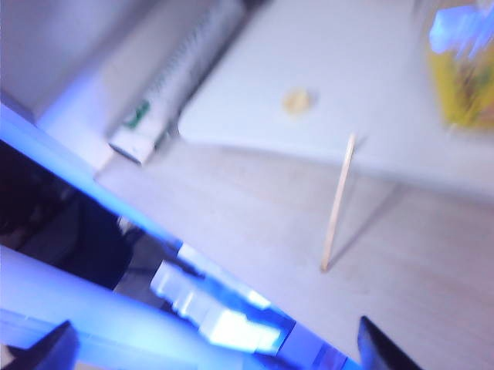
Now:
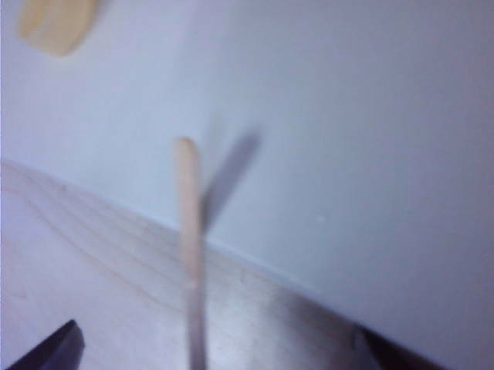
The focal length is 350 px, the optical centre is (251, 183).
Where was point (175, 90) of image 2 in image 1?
[339, 128]
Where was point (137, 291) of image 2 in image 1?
[284, 206]
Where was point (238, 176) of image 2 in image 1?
[358, 146]
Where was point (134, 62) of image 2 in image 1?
[323, 120]
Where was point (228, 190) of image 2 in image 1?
[355, 149]
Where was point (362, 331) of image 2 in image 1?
on the gripper
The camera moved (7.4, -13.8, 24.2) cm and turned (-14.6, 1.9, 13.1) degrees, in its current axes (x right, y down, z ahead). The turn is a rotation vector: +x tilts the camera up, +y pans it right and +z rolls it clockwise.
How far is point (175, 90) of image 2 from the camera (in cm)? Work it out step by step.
Same point in image 1: (339, 128)
Lens distortion: small
Corrected for the turn = (339, 128) rotated by (14.6, -1.9, -13.1) degrees = (307, 13)
Parallax in x = 307 - 175 = 132 px
Pixels from centre = 307 - 251 = 56 px
Depth = (focal length * move right - pixels from centre * move ahead) / parallax = (350 * 7.4 - 56 * 24.2) / 132 = (2590 - 1355.2) / 132 = 1234.8 / 132 = 9.4 cm
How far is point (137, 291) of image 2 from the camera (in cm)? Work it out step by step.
Same point in image 1: (284, 206)
Lens distortion: small
Corrected for the turn = (284, 206) rotated by (14.6, -1.9, -13.1) degrees = (267, 110)
Parallax in y = 110 - 291 = -181 px
Pixels from centre = 110 - 183 = -73 px
Depth = (focal length * move down - pixels from centre * move ahead) / parallax = (350 * (-13.8) - (-73) * 24.2) / (-181) = (-4830 - (-1766.6)) / (-181) = -3063.4 / (-181) = 16.9 cm
